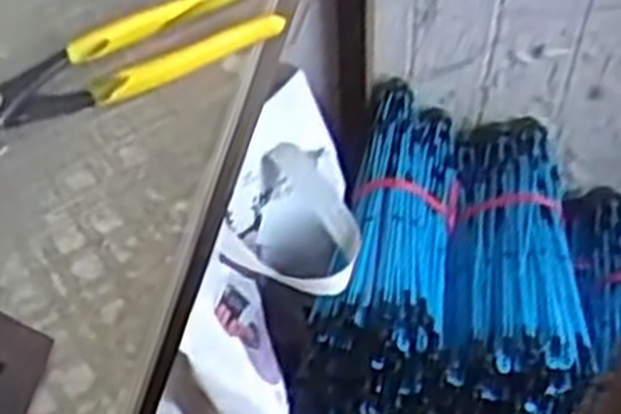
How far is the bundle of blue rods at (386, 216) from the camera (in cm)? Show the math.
Opposite edges: (403, 81), (372, 333)
Real size ≈ 23.6 cm
Size in pixels = √((403 − 372)² + (333 − 81)²) = 254 px
Focal length ≈ 1020 px
Depth = focal length × real size / size in pixels = 1020 × 23.6 / 254 = 94.8 cm
